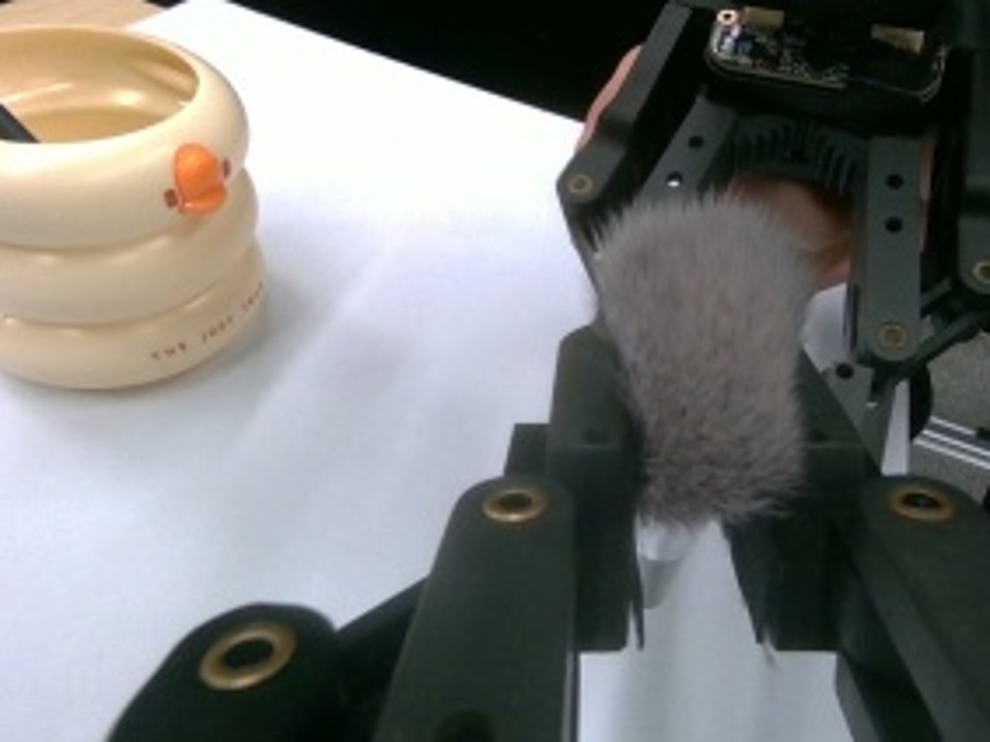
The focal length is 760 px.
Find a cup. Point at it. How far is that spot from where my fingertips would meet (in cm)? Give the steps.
Where the fingertips would meet: pixel (666, 386), depth ≈ 11.4 cm
Cup: pixel (85, 225), depth ≈ 22.0 cm
Ahead = object depth − fingertip depth = 22.0 − 11.4 = 10.6 cm
Right of the fingertips ≈ -16.0 cm
Down from the fingertips ≈ -4.0 cm
Total distance = √(ahead² + right² + down²) = √(10.6² + (-16.0)² + (-4.0)²) = 19.6 cm
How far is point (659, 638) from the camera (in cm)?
24.9
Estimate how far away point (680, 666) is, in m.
0.244
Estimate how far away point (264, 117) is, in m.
0.418
